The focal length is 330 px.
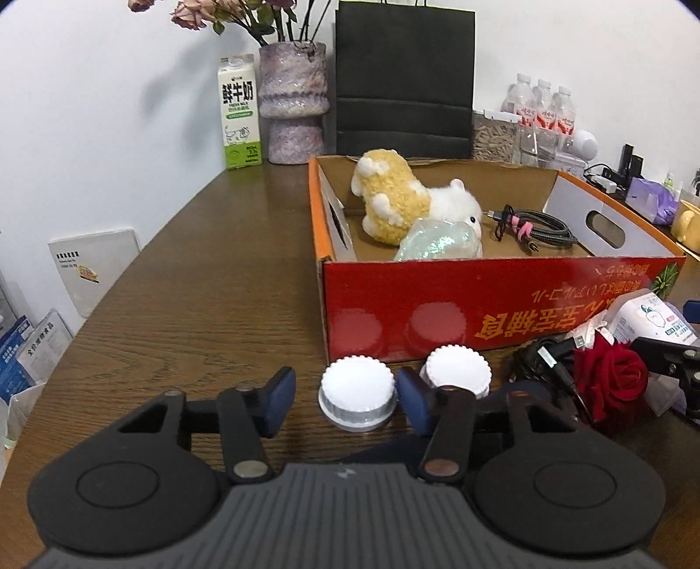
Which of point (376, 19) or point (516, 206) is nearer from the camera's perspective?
point (516, 206)

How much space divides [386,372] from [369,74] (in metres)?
0.54

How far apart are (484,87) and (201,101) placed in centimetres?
63.8

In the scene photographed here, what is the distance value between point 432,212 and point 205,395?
0.23 metres

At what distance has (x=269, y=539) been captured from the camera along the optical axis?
0.129 feet

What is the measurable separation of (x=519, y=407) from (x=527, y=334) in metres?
0.13

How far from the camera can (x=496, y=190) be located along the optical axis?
36.6 cm

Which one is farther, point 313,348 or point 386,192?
point 386,192

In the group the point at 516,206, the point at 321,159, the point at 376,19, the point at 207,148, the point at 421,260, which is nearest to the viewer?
the point at 421,260

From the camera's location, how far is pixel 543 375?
15.1 cm

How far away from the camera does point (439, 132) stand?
54.6cm

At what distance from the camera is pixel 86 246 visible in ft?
2.54

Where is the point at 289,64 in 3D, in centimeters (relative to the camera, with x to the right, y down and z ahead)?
(-10.0, -39.9, 46.2)

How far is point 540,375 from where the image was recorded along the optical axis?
0.498 ft

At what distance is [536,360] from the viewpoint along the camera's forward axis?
0.537 feet

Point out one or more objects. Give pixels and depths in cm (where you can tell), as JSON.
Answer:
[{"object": "black cable", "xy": [547, 363]}, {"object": "milk carton", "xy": [239, 114], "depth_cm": 53.4}, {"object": "black paper bag", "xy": [403, 79], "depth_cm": 49.3}, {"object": "white-capped jar", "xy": [357, 394], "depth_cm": 15.5}, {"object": "red cardboard box", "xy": [481, 307], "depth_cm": 16.8}, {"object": "coiled cable", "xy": [538, 228]}]

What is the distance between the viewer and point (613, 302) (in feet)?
0.58

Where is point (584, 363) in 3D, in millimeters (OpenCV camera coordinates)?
(131, 39, 143)
